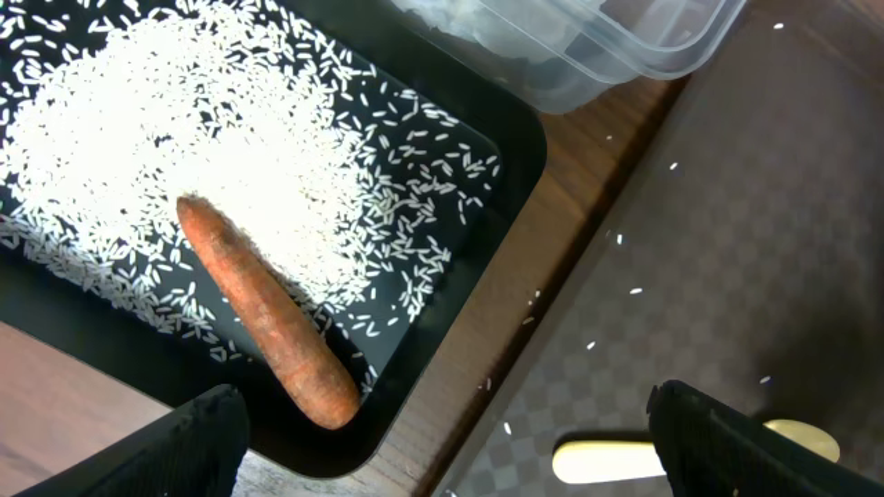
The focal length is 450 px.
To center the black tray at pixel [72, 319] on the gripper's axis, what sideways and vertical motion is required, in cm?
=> 16.5 cm to the left, 4.3 cm down
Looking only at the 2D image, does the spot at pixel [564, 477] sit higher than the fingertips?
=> no
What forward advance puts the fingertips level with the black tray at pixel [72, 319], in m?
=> 0.092 m
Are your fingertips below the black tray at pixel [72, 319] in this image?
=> yes
